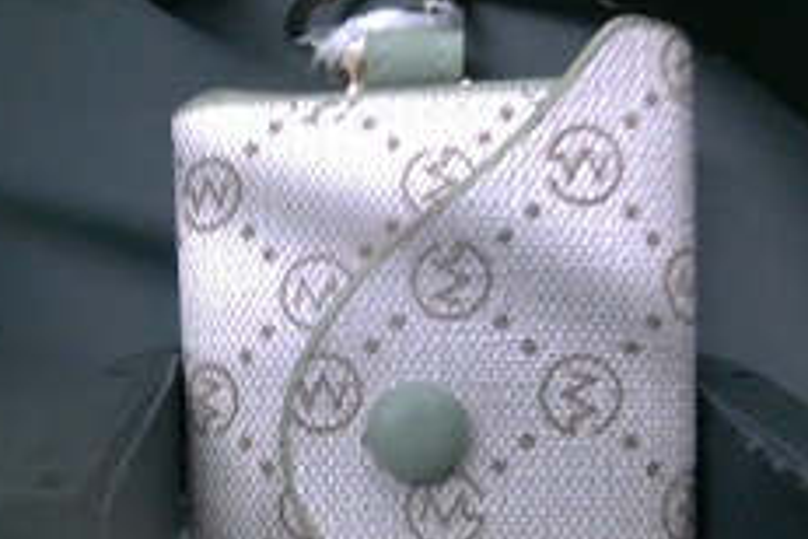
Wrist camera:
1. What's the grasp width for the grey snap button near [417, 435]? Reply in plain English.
Width-wise, the grey snap button near [417, 435] comes in at 1.0 cm.
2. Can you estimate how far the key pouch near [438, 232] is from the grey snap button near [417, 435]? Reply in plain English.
The grey snap button near [417, 435] and the key pouch near [438, 232] sit about 2.1 cm from each other.
